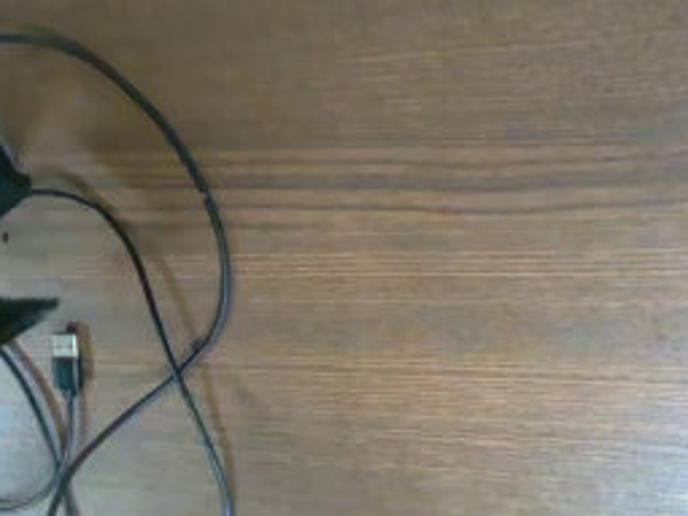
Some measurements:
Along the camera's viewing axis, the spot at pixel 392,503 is 41.9 centimetres out.
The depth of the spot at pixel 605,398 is 38.9 centimetres.
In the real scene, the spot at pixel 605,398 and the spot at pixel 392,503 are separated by 10.8 centimetres, point to point.
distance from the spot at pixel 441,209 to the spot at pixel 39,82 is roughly 20.6 centimetres
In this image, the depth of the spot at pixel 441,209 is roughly 38.9 centimetres.
